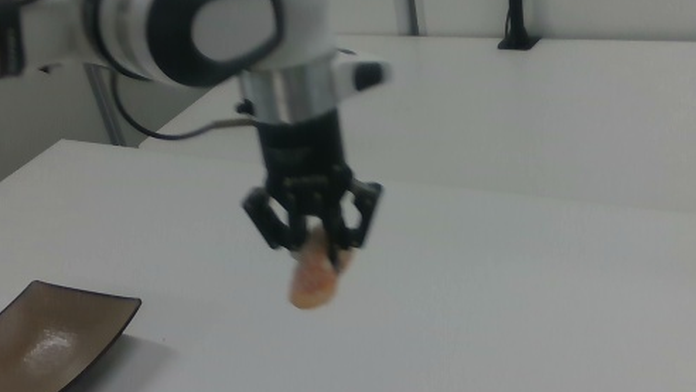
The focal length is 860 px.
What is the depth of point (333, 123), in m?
0.74
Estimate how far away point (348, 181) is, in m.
0.77
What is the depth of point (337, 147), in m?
0.75
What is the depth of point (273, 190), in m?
0.79
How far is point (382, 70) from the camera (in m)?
0.75
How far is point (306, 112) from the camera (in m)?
0.71
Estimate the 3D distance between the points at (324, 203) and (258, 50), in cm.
17.2
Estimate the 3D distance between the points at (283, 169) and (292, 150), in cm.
2.0
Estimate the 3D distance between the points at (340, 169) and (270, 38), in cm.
15.2
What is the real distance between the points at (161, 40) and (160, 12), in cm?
2.0
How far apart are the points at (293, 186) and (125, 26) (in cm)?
21.9
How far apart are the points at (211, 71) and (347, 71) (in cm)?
14.0
